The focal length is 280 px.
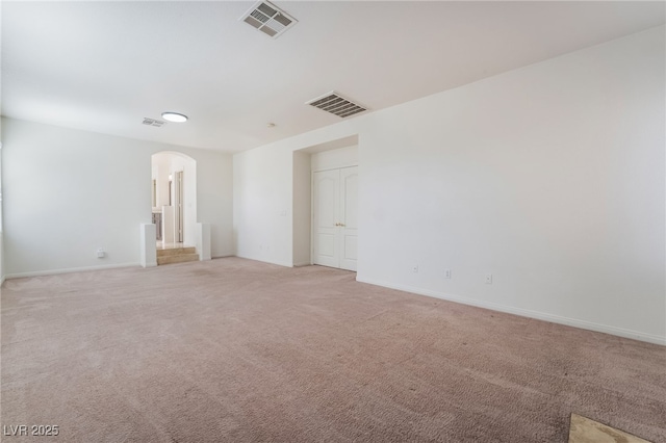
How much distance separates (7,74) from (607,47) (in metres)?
6.50

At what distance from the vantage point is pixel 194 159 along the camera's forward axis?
7.22 m

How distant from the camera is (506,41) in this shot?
270cm

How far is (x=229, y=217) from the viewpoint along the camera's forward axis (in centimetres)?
788

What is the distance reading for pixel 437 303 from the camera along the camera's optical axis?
145 inches

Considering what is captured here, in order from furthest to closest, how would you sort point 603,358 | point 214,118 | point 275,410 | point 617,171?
1. point 214,118
2. point 617,171
3. point 603,358
4. point 275,410

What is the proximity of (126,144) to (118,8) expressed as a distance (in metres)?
4.73

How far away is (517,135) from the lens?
10.6ft

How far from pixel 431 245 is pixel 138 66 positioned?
4175 millimetres

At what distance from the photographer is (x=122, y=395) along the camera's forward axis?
1771 millimetres

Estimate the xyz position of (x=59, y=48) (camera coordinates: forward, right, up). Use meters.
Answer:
(2.76, -2.69, 1.70)

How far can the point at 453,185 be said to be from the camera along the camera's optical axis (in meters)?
3.75

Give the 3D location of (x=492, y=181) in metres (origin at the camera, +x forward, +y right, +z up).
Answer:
(3.43, 1.95, 0.49)

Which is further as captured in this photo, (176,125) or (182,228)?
(182,228)

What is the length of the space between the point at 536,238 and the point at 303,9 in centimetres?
326

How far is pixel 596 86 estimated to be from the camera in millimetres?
2787

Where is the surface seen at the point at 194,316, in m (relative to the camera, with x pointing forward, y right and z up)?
(3.16, -1.56, -1.07)

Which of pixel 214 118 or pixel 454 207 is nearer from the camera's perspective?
pixel 454 207

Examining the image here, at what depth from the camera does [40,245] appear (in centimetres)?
517

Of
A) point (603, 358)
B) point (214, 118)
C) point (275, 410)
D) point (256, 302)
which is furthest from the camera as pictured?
point (214, 118)

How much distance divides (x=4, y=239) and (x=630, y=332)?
8.73m

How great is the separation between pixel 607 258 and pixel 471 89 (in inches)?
93.3

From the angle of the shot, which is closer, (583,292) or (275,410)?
(275,410)
